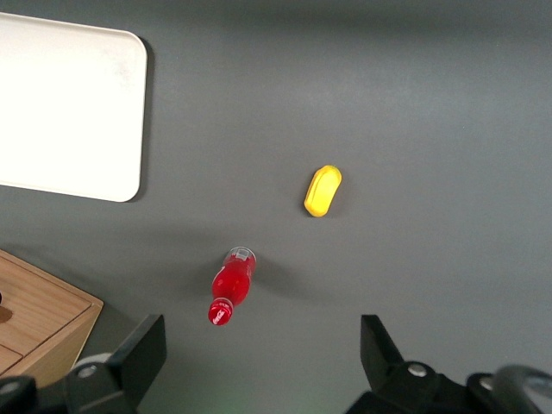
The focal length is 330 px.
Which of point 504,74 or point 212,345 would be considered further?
point 212,345

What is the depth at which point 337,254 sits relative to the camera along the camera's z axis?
57.1cm

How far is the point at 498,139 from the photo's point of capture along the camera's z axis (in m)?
0.53

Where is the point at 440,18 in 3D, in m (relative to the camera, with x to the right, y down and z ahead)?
(0.242, -0.286, 0.498)

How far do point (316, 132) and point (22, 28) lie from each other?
1.575 ft

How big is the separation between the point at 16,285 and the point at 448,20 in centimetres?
79.0

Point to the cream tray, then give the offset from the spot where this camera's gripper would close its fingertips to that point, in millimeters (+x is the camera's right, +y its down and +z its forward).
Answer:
[69, 103], offset (-328, -219, 373)

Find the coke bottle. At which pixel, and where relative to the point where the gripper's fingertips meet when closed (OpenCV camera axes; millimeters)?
[233, 286], offset (-53, 53, 288)

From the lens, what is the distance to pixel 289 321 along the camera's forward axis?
597 millimetres

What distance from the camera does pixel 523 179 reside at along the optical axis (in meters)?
0.54

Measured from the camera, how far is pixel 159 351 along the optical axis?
0.14 m

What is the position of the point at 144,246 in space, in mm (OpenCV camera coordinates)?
(-235, 68, 574)

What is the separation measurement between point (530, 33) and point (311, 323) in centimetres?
58.1

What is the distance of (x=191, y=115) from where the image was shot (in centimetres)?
53.0

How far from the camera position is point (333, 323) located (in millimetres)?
596

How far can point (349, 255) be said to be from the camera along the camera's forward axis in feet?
1.87

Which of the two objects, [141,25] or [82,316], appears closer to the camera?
[141,25]

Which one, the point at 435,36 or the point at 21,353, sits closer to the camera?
the point at 21,353

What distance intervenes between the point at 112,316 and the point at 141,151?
1.004ft

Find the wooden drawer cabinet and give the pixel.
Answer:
[39, 320]
